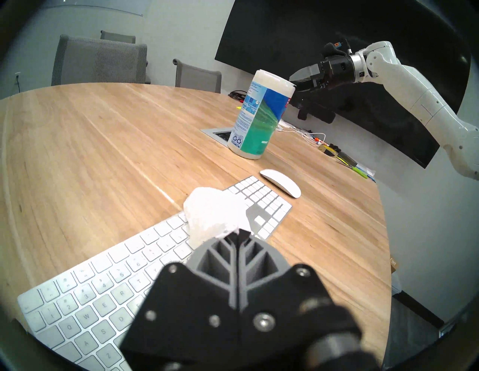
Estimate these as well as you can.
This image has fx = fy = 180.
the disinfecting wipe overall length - 21.0 centimetres
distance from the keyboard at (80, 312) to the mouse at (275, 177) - 41.2 centimetres
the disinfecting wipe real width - 10.1 centimetres
